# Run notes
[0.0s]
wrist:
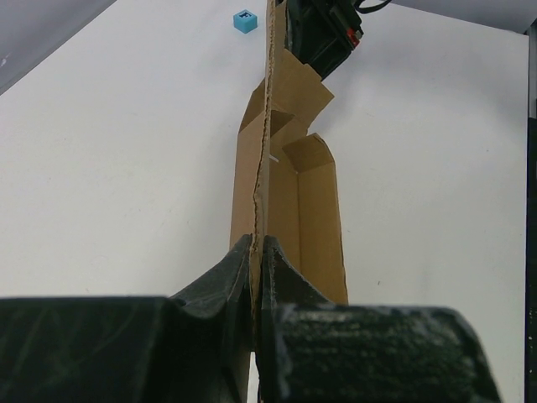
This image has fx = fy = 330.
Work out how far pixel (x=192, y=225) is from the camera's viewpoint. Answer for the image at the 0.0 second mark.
36.4 centimetres
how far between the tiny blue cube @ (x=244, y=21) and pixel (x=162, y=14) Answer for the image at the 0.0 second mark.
15.2 centimetres
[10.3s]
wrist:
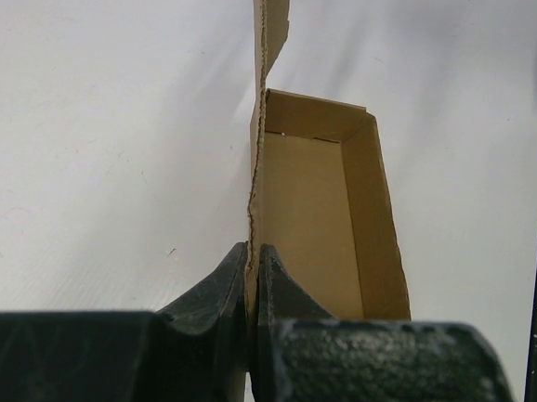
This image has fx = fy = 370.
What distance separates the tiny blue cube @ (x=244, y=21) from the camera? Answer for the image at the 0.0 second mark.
53.3 centimetres
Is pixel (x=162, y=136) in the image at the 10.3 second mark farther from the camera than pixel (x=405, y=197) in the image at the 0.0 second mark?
no
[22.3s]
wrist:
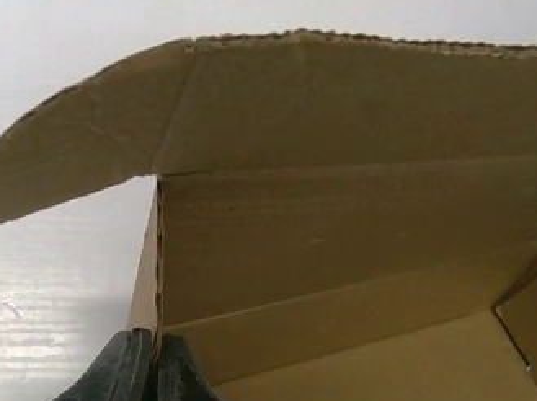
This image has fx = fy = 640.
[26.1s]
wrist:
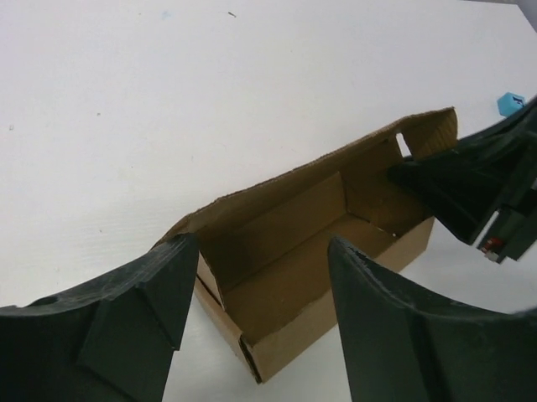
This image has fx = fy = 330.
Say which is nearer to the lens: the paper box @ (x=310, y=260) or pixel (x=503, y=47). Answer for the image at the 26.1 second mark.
the paper box @ (x=310, y=260)
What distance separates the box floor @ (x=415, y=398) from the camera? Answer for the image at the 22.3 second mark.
26.5 centimetres
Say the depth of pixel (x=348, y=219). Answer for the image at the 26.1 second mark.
33.8 centimetres
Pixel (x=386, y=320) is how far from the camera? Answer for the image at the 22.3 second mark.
25.2 centimetres
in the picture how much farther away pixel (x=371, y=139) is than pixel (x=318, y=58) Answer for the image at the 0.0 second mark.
8.3 centimetres
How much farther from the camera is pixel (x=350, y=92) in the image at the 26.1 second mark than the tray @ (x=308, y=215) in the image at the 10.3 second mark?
12.0 centimetres
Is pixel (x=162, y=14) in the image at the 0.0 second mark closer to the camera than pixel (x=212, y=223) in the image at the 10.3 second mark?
no
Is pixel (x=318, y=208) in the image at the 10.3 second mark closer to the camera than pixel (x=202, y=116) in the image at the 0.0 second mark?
yes
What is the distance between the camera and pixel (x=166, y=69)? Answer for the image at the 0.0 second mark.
49.2 centimetres
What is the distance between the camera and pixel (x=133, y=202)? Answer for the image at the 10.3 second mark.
29.4 centimetres
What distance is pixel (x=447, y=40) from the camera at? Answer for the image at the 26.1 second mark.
52.6 centimetres
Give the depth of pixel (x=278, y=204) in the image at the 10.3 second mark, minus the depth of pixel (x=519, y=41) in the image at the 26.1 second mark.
-27.0 centimetres
